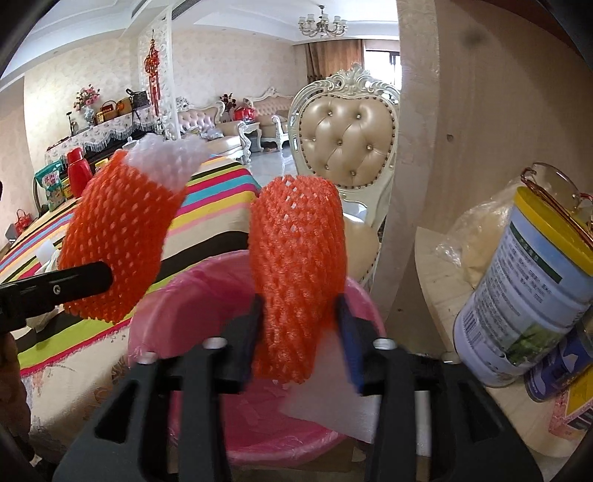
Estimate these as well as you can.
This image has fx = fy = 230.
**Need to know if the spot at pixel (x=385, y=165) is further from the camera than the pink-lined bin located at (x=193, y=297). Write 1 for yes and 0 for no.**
1

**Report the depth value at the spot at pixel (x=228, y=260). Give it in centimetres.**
27.6cm.

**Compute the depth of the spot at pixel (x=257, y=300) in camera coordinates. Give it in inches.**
4.2in.

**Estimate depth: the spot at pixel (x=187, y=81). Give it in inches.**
104.8in.

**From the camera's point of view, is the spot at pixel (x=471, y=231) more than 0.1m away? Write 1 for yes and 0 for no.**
1

